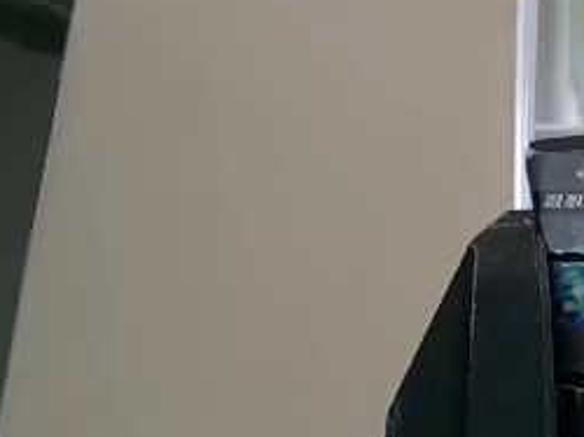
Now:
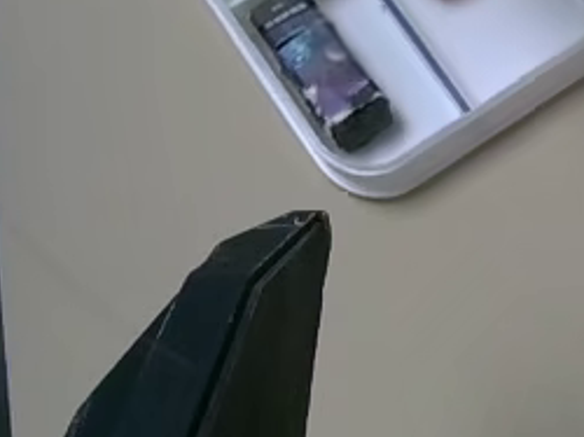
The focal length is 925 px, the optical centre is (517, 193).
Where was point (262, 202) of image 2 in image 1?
out of view
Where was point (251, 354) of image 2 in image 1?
on the gripper
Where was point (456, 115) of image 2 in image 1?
out of view
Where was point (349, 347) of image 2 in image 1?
out of view
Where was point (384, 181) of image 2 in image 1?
out of view
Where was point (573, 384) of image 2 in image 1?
out of view
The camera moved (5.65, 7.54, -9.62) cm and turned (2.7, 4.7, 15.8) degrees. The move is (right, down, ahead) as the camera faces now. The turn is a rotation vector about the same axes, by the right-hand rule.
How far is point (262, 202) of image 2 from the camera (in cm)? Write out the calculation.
In image 1: out of view, so can't triangulate
Depth ≈ 23.5 cm
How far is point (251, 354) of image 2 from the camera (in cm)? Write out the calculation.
In image 1: it moves with the camera, so can't triangulate
Depth ≈ 9.2 cm
